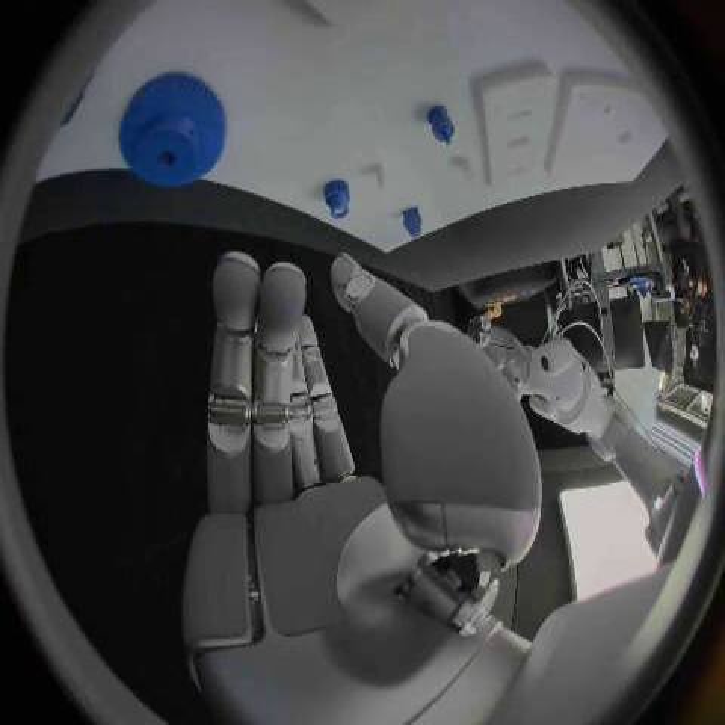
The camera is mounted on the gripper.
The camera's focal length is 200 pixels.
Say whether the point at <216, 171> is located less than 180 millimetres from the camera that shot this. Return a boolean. True
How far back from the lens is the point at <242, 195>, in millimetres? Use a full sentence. Seen from the camera, the point at <242, 195> lies at a depth of 136 millimetres.
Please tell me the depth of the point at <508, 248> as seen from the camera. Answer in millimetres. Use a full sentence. The camera is separated from the point at <508, 248> by 338 millimetres.
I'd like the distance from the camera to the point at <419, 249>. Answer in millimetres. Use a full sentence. The point at <419, 249> sits 331 millimetres from the camera.
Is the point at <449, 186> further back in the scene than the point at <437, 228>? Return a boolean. False
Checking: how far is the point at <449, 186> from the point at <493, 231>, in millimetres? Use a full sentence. The straight-line distance between the point at <449, 186> and the point at <493, 231> is 174 millimetres.
